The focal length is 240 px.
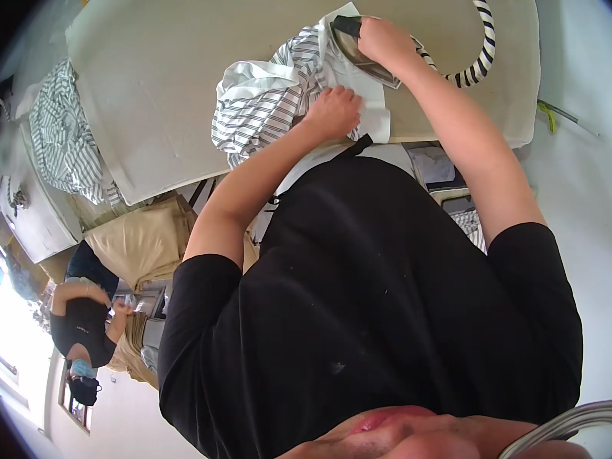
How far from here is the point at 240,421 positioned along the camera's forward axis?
140mm

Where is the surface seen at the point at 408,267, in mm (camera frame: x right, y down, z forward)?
(87, 32, 187)

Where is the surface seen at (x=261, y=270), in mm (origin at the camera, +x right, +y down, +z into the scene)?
(-47, 42, 240)

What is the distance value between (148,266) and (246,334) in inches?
33.29

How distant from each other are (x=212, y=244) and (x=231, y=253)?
0.030 meters

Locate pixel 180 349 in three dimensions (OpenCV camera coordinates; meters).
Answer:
(-0.128, 0.117, 0.190)

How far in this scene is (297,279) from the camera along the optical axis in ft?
0.689

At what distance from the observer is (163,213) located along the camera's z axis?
764 millimetres

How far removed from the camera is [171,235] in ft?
2.527

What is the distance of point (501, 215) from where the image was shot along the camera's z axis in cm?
19.6

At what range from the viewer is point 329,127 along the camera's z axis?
0.426m

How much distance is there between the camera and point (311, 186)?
35.4 cm

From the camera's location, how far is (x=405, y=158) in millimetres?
544

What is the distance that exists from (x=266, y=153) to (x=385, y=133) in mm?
307

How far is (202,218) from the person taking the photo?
1.125ft
